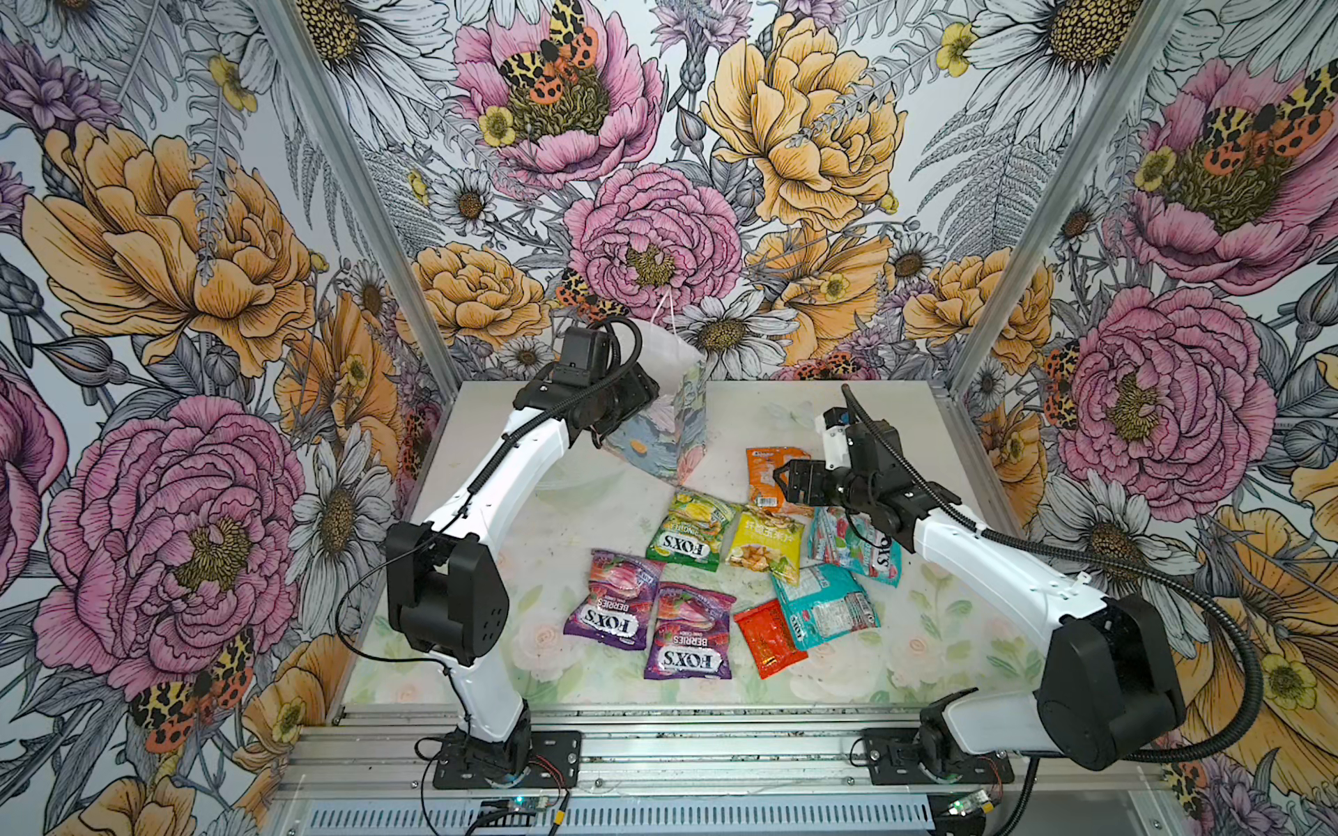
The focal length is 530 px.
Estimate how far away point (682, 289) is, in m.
1.082
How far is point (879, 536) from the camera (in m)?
0.956
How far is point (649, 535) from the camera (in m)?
0.987
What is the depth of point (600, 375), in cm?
69.4
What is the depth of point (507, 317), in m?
1.136
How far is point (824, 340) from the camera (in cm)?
118.9
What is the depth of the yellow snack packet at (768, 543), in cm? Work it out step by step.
Real size ≈ 12.3 cm
Opposite edges: (735, 531), (801, 555)
Size in pixels = √((801 − 735)² + (555 − 531)²) = 70 px
Depth = focal length × real size / size in pixels = 530 × 12.3 / 70 = 93.1 cm
